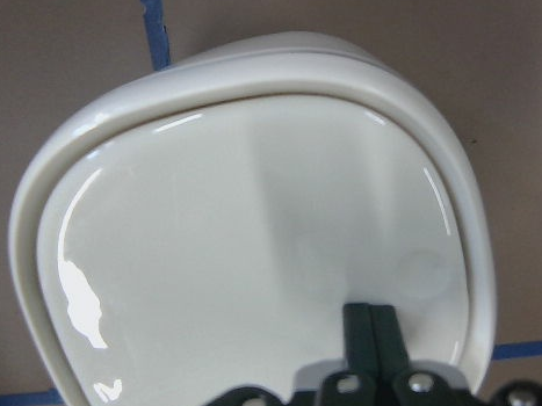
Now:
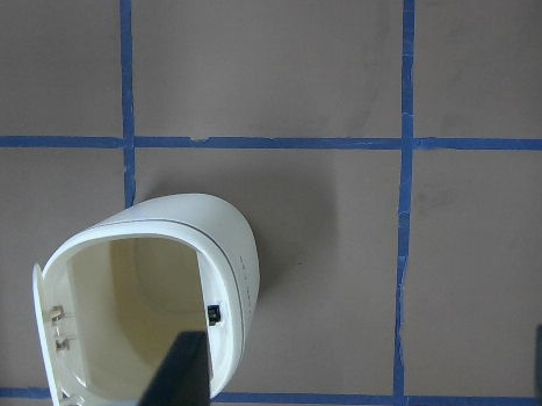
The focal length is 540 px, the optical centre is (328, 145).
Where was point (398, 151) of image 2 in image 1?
out of view
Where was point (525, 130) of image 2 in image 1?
out of view
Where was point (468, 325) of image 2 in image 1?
out of view
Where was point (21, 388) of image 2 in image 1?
[37, 393]
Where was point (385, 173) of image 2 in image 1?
out of view
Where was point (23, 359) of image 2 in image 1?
[31, 350]
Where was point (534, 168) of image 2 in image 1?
out of view
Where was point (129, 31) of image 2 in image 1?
out of view
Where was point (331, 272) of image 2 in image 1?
[528, 149]
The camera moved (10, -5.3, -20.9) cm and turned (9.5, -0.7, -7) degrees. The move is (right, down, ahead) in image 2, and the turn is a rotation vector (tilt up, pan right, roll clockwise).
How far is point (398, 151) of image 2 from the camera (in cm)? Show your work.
Same point in image 1: out of view, so can't triangulate
Depth by eye ~ 46.7 cm
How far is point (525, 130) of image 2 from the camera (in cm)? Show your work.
Same point in image 1: out of view, so can't triangulate
Depth by eye ~ 46.3 cm
